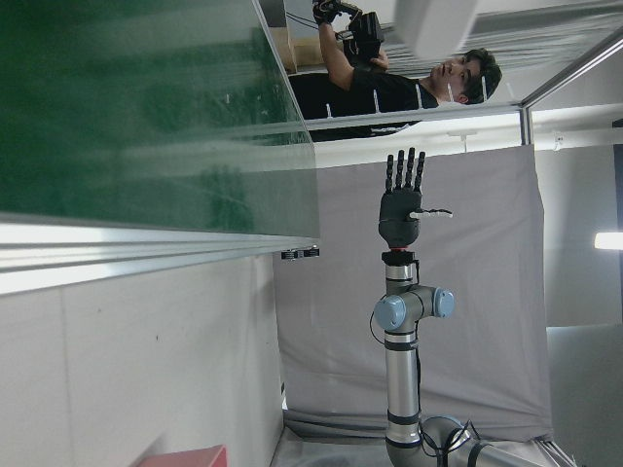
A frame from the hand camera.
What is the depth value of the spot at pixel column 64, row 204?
0.135 metres

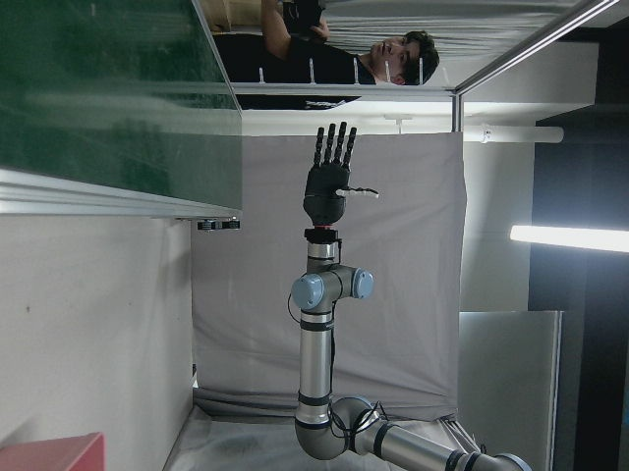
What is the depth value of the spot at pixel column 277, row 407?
1.590 metres

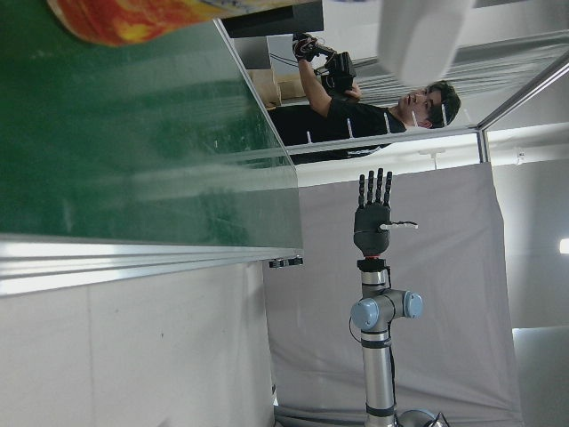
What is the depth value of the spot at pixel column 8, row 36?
0.146 metres

